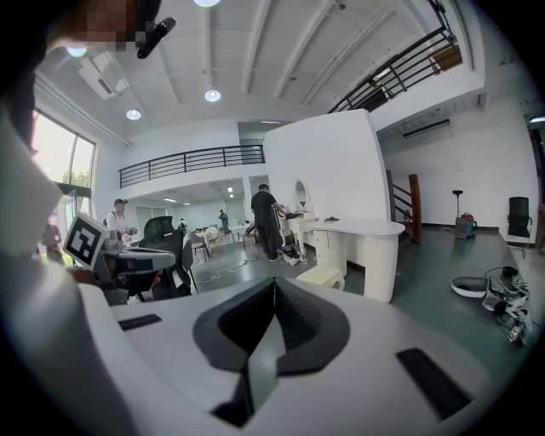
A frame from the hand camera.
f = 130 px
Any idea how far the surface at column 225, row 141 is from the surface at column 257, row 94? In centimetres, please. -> It comes to 286.4 centimetres.
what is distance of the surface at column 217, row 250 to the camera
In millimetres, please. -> I'd say 3722 millimetres.
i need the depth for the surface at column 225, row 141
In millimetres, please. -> Its depth is about 4587 millimetres.
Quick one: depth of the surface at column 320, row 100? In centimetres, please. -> It's roughly 517.2 centimetres from the lens.
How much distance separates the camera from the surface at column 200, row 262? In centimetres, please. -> About 281.9 centimetres from the camera.
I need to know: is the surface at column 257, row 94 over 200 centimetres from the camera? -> yes
